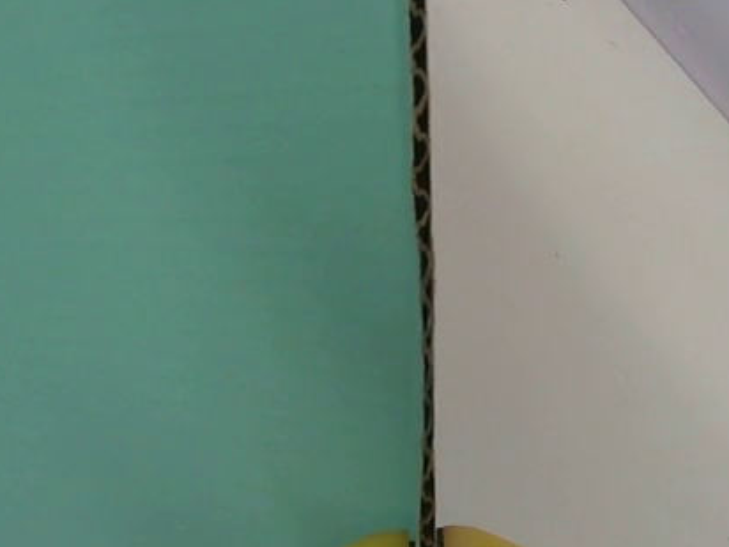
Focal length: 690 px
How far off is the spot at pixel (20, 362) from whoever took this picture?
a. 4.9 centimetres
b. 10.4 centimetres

b. 10.4 centimetres

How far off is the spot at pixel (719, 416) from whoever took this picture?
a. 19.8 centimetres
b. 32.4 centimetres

b. 32.4 centimetres

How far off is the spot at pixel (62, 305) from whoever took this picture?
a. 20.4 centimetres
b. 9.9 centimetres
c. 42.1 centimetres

b. 9.9 centimetres

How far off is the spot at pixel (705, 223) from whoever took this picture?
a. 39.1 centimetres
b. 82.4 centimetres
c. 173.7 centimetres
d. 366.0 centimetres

a. 39.1 centimetres

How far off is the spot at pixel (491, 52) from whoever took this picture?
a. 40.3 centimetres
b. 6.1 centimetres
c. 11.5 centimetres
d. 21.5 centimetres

a. 40.3 centimetres

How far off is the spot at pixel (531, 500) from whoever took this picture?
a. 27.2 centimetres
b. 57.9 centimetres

a. 27.2 centimetres

